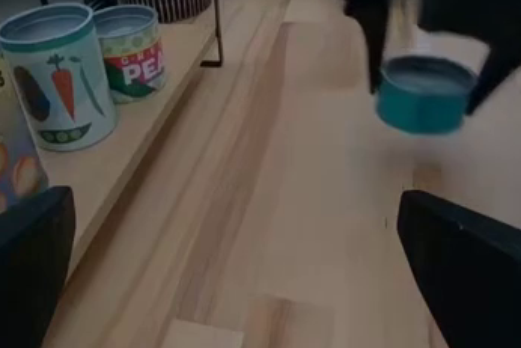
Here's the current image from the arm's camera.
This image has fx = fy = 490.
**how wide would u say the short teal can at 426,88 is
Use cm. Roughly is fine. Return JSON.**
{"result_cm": 6}

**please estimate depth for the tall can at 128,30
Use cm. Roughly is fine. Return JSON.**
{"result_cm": 38}

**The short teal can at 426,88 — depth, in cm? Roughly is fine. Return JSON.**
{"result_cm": 33}

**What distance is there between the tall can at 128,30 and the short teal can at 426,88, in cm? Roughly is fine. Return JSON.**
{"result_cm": 22}

